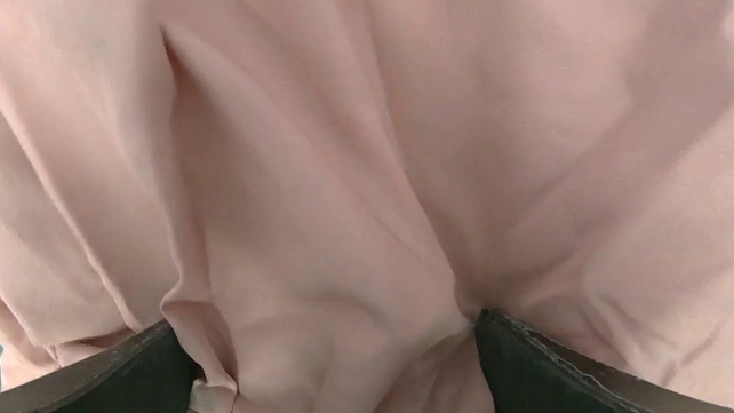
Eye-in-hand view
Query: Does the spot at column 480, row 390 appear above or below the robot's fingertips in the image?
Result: below
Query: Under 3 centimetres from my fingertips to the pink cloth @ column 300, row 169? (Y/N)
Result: N
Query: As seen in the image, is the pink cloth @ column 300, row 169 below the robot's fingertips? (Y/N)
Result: N
